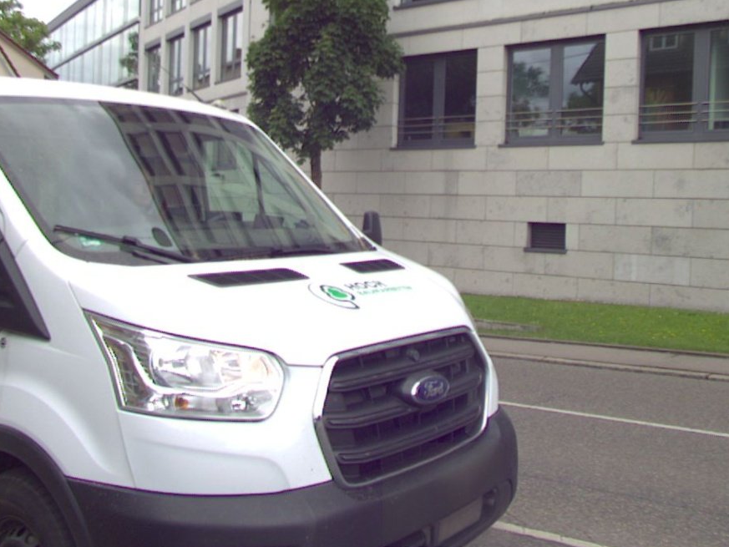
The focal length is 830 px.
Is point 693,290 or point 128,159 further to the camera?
point 693,290

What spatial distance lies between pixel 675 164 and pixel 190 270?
1315cm

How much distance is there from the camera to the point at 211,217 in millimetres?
4640

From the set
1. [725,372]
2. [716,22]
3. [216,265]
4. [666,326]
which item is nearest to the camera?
[216,265]

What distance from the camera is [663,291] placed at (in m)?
15.3

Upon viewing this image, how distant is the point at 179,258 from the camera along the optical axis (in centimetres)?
379

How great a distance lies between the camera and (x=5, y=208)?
503cm

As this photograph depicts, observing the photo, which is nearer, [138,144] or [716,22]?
[138,144]

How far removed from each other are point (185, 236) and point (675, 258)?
1243 centimetres

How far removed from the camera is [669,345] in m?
11.5

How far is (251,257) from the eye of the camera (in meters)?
4.26

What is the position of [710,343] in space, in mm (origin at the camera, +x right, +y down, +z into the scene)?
(4626, 891, 11732)

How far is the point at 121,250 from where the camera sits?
13.0ft

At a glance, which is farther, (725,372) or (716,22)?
(716,22)

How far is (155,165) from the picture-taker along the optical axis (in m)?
4.71

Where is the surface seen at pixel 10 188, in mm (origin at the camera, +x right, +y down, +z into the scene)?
(-2098, -489, 4752)

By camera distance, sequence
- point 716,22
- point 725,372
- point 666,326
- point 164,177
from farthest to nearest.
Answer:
point 716,22, point 666,326, point 725,372, point 164,177

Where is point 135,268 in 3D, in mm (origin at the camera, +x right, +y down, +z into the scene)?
(-984, -23, 3500)

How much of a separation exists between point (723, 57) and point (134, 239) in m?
14.4

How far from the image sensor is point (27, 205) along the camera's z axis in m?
4.94

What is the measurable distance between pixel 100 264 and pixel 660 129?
564 inches

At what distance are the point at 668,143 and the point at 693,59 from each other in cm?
420

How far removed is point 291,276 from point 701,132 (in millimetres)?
15406
